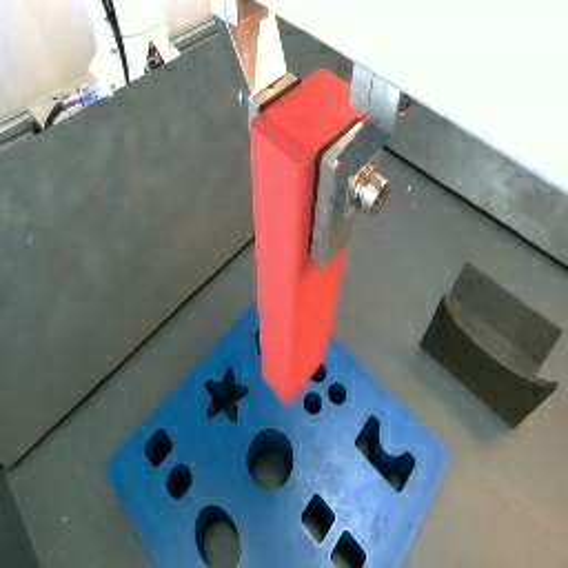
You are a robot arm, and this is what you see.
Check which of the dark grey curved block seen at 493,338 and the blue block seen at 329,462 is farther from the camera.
The dark grey curved block.
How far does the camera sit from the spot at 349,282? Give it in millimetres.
About 479 millimetres.
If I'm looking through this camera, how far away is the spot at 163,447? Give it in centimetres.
About 34.8 centimetres.
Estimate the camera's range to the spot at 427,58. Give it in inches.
About 2.9 inches.
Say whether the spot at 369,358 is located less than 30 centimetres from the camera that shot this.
Nope.
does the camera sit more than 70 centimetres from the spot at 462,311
Nope.
